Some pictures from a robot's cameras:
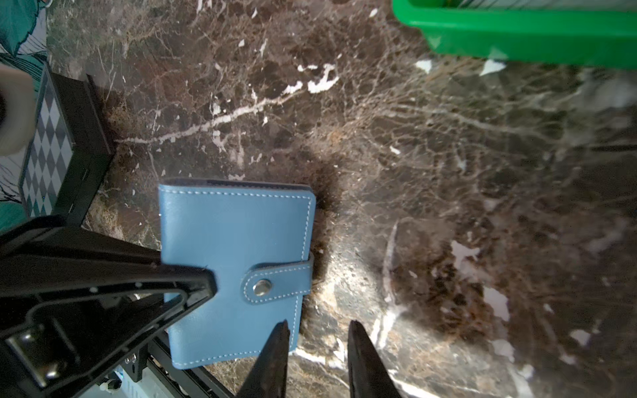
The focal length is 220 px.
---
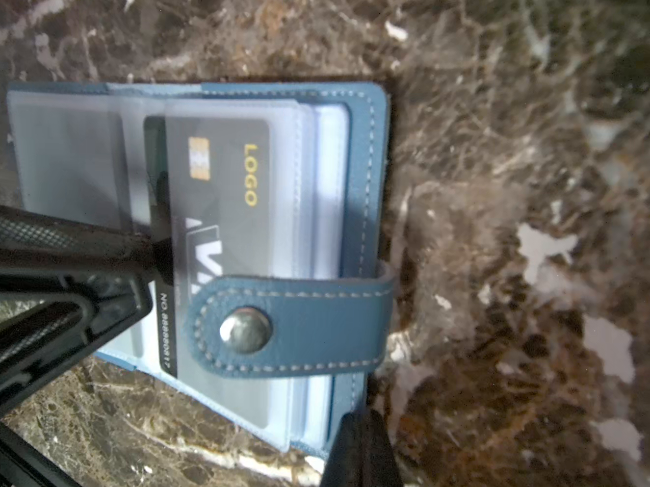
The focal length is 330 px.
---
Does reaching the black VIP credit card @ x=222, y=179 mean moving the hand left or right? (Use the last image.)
For alignment with the black VIP credit card @ x=222, y=179, the direction of travel is left.
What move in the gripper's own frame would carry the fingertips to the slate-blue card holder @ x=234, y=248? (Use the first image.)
Reaching the slate-blue card holder @ x=234, y=248 means the fingers travel 4.2 cm to the left, 1.7 cm up and 3.4 cm forward.
